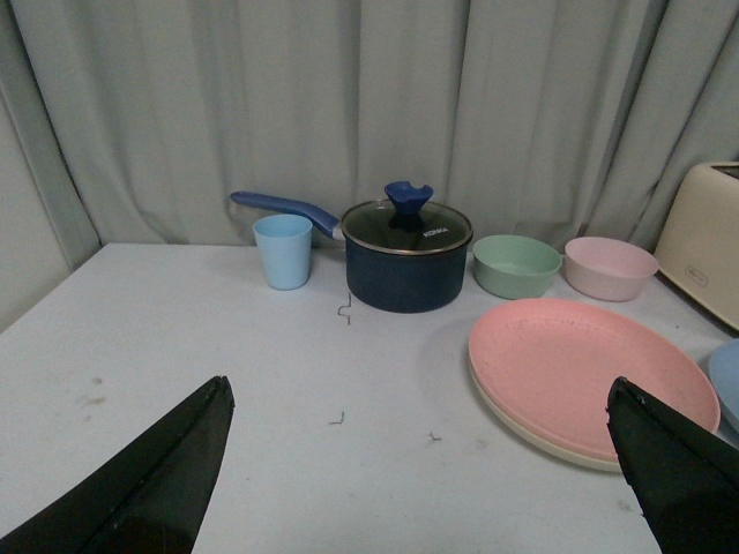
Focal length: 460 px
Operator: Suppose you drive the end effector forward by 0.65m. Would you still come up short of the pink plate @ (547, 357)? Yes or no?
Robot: no
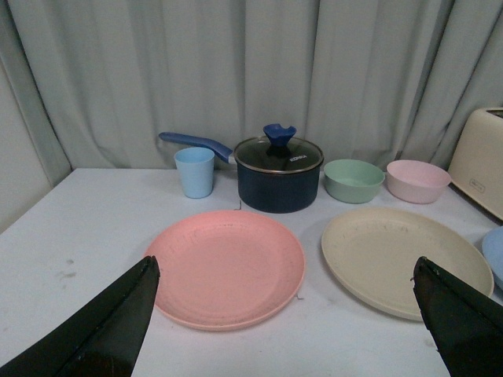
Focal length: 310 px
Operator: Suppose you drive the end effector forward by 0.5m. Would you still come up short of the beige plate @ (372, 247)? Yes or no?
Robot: no
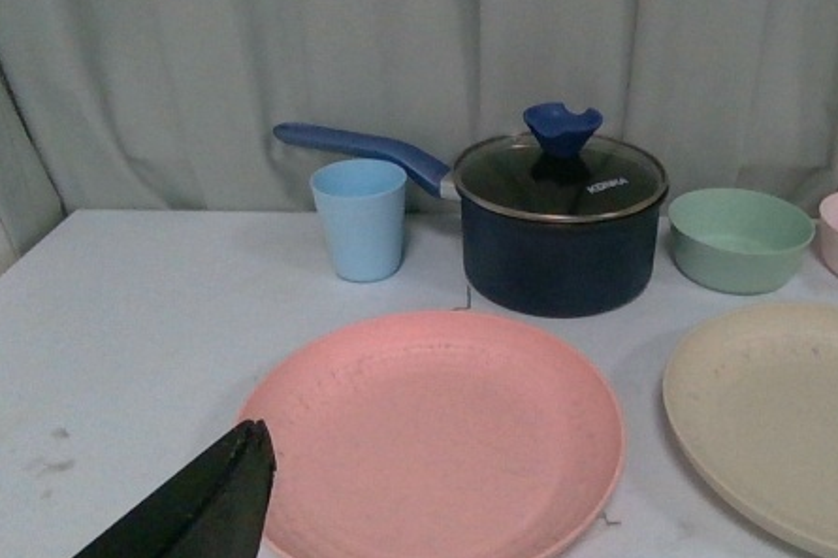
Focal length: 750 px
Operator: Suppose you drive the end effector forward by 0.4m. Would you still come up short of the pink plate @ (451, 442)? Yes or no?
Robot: no
